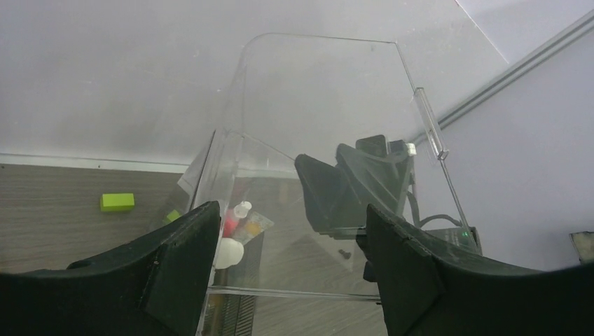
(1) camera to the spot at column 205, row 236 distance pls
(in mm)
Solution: Roughly 125 mm from the viewpoint.
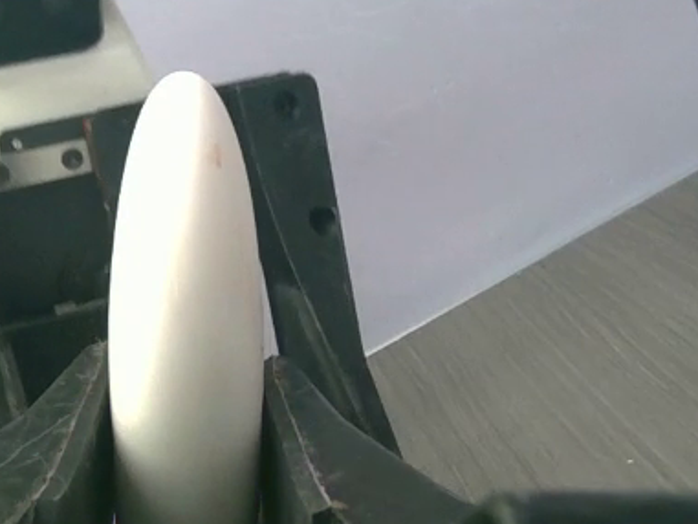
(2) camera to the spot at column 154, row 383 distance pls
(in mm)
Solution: Roughly 102 mm from the viewpoint.
